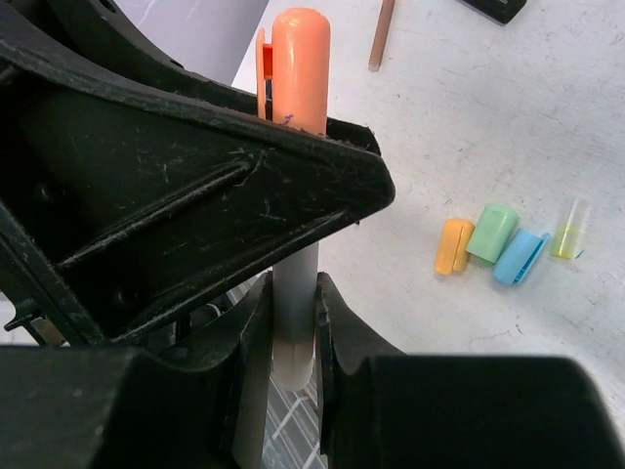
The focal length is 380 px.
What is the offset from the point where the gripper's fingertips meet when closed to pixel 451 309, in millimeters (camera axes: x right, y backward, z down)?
(116, -152, 38)

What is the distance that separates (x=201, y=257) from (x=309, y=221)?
0.029 m

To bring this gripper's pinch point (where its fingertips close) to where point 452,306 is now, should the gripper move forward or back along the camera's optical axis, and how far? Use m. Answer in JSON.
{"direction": "forward", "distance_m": 0.152}

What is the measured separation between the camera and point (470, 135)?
1.033 feet

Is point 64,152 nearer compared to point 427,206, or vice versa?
point 64,152

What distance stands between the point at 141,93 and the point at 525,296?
270 mm

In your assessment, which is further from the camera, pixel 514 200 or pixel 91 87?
pixel 514 200

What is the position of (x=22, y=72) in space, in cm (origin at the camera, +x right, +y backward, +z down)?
(-6.1, -7.9, -3.5)

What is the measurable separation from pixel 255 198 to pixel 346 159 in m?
0.024

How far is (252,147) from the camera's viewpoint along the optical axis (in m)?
0.089

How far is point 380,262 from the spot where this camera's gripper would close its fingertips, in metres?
0.220

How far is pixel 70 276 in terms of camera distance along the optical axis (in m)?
0.089

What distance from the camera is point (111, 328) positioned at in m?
0.094

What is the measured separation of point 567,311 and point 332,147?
235mm

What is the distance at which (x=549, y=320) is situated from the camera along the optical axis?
0.252 meters

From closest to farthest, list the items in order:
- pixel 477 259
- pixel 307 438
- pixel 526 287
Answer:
pixel 526 287
pixel 477 259
pixel 307 438

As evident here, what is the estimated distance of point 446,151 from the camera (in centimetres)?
32.8

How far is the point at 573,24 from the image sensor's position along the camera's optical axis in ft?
0.893

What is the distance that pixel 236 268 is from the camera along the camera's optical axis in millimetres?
96

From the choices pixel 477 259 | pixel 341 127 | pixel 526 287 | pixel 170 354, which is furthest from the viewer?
pixel 477 259

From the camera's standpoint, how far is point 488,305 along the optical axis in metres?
0.282

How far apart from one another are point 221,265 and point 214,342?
0.023 metres

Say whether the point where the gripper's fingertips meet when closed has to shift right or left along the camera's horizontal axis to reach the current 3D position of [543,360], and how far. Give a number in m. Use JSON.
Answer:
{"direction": "right", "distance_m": 0.027}

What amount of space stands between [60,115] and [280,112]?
2.01 inches

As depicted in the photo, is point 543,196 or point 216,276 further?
point 543,196

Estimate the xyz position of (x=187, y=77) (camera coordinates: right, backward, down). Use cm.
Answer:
(-4.2, -12.7, -5.4)

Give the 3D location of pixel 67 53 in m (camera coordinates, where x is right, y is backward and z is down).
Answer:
(-0.055, -0.085, -0.042)
